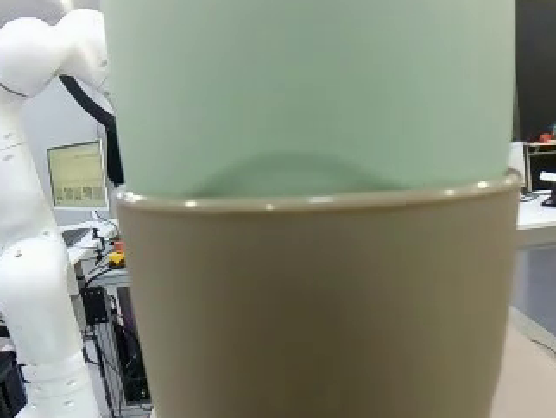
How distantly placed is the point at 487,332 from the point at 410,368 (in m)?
0.018

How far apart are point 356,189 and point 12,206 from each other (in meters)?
0.863

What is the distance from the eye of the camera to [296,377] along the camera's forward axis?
0.089 meters

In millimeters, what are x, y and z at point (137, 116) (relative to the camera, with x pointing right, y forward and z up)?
(-23, 100, 15)

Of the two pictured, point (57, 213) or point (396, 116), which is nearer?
point (396, 116)

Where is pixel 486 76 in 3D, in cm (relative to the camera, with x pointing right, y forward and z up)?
(3.4, 9.7, 2.2)

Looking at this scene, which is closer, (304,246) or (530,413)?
(304,246)

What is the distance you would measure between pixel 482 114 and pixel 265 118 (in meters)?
0.035

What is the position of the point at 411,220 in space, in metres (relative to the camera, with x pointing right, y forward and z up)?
(0.020, 0.089, -0.001)

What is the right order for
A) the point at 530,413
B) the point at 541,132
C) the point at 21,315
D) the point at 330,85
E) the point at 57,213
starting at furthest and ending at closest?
the point at 541,132
the point at 57,213
the point at 21,315
the point at 530,413
the point at 330,85

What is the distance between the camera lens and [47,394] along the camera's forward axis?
35.30 inches

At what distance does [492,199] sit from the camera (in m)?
0.096

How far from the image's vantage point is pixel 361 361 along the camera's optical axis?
0.289ft

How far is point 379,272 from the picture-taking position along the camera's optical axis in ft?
0.297

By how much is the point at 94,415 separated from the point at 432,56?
3.197ft

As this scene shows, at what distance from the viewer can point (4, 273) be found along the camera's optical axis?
86.2 centimetres

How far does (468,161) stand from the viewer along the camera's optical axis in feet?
0.309

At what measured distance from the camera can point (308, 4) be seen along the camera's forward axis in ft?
0.263

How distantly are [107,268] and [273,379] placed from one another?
2.414 meters

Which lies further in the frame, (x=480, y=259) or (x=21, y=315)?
(x=21, y=315)

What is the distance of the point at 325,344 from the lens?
0.291ft

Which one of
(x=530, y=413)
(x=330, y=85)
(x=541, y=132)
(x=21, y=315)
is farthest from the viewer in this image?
(x=541, y=132)

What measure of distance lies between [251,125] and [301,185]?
1.2cm
